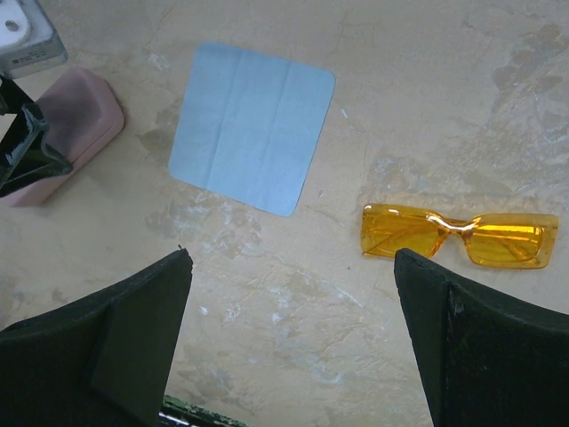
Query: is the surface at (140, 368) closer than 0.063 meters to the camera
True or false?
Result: False
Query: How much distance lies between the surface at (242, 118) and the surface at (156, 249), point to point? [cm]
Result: 16.2 centimeters
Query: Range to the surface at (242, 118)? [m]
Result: 0.329 meters
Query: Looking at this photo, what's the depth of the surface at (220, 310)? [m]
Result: 0.354 meters
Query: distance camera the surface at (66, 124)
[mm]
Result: 339 millimeters
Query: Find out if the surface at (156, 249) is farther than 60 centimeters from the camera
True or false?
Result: False
